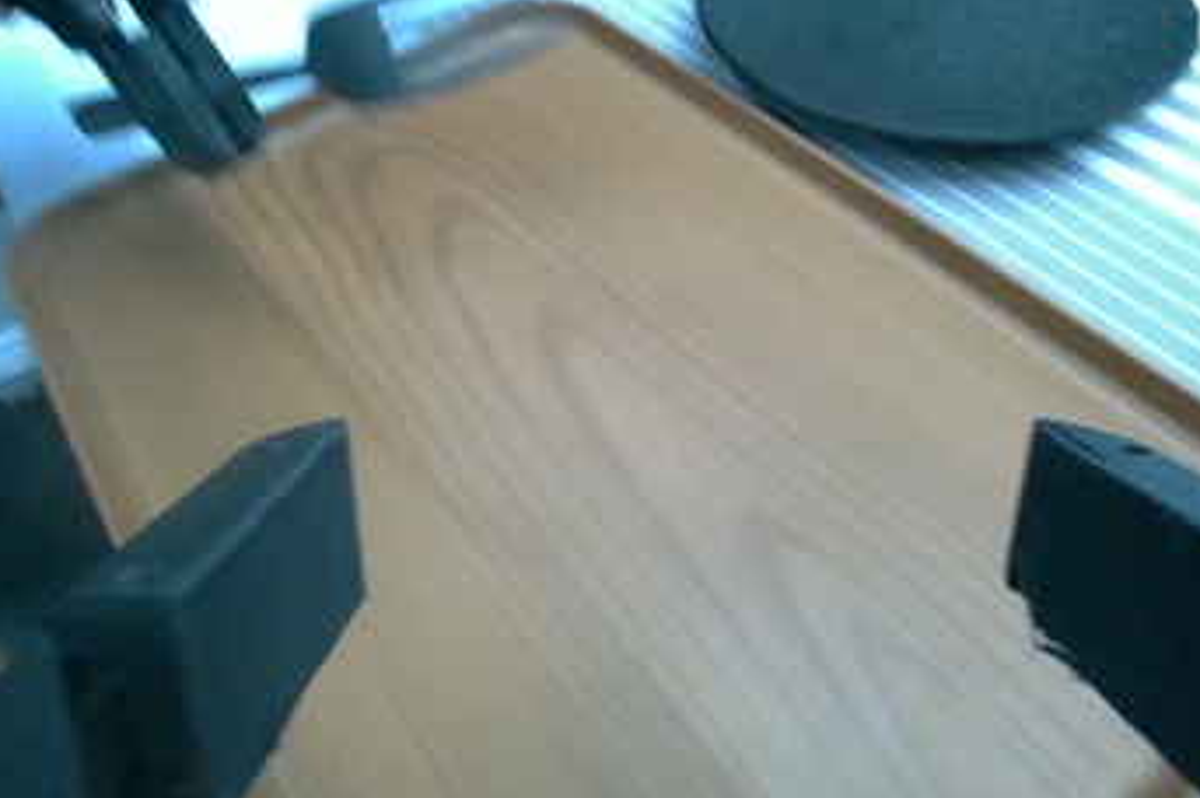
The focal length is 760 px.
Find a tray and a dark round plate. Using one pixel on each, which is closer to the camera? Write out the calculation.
Tray: at (690, 386), depth ≈ 24.1 cm
Dark round plate: at (946, 68), depth ≈ 31.9 cm
Compare the depths: 24.1 < 31.9
Closer to the camera: tray
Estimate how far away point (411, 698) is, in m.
0.191
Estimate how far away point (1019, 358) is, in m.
0.240
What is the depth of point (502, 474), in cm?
22.7
